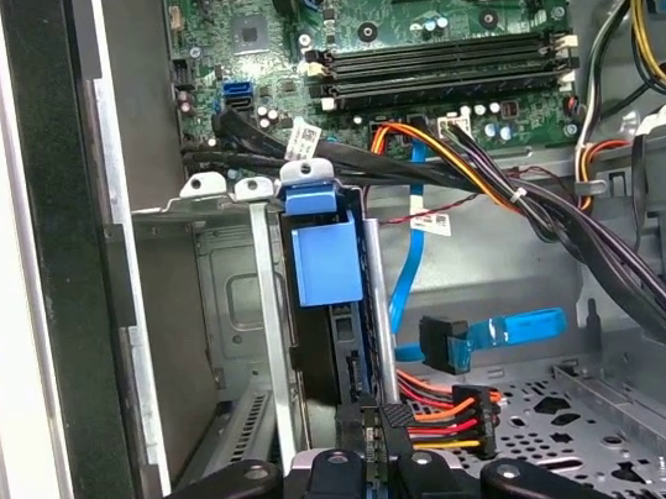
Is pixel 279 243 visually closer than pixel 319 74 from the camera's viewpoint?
Yes

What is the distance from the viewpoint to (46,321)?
0.146 m

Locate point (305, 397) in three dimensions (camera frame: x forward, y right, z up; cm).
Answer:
(17.0, -0.9, -5.1)

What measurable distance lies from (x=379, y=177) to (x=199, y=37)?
147mm

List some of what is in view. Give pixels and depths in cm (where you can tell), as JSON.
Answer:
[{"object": "blue data cable", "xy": [491, 332]}, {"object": "disk", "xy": [324, 263], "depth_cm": 16.2}, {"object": "power plug", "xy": [483, 420], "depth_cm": 17.4}]

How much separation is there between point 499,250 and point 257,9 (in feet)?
0.706

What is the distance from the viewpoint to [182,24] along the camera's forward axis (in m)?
0.292

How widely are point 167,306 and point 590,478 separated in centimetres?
20.2

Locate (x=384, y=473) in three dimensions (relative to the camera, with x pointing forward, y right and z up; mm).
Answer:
(132, 14, -60)

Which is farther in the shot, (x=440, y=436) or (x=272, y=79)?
(x=272, y=79)

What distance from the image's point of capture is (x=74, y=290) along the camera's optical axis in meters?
0.145

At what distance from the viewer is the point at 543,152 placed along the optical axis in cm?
30.4

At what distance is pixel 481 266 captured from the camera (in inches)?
12.68

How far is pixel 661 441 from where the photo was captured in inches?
8.29

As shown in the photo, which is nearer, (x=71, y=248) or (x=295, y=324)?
(x=71, y=248)

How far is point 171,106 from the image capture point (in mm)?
279

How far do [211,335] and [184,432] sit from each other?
0.095 m

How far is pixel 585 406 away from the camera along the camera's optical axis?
0.269 metres
